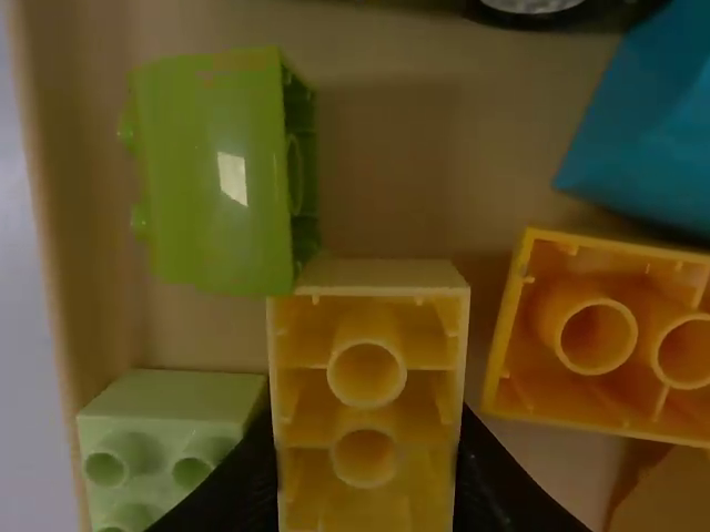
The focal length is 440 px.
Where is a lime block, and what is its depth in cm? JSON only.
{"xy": [216, 178], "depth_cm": 6.3}
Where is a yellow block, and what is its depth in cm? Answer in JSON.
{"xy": [367, 388], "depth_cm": 7.0}
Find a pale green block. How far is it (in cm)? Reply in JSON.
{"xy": [166, 433], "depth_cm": 8.4}
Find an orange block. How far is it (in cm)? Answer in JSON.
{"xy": [605, 331], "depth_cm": 8.1}
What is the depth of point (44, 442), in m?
0.109
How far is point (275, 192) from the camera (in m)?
0.063
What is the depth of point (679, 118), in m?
0.062
